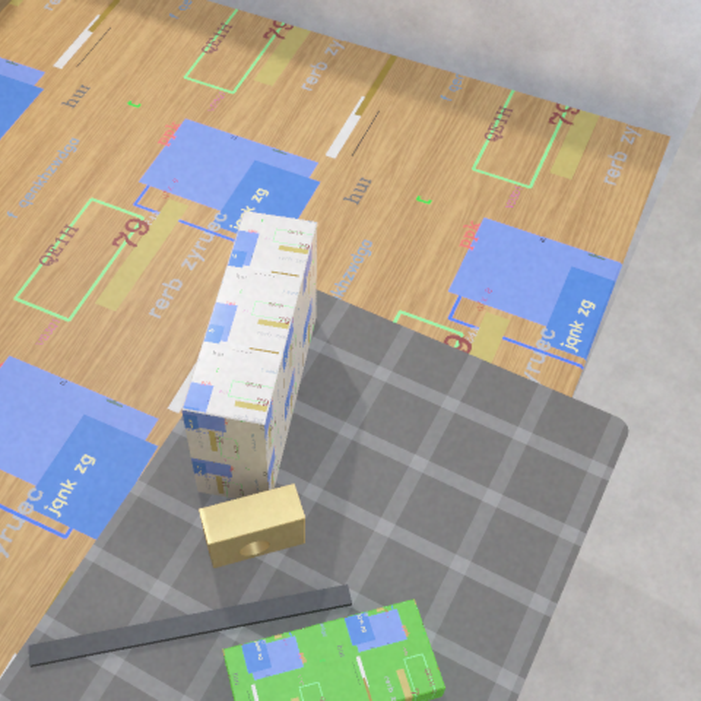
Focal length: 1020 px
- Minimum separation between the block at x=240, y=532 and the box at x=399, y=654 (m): 0.060
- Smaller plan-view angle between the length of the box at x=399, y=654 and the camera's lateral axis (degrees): 17
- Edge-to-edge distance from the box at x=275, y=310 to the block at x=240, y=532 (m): 0.008
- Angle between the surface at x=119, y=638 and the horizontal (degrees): 1
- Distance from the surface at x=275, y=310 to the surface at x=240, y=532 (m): 0.143
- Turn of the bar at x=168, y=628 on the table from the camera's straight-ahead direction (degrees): 74
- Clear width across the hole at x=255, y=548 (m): 0.020
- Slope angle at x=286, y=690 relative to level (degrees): 0
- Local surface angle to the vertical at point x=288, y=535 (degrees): 0
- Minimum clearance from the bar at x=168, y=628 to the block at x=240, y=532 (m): 0.029
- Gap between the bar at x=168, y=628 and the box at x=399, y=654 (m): 0.012
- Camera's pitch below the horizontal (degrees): 56
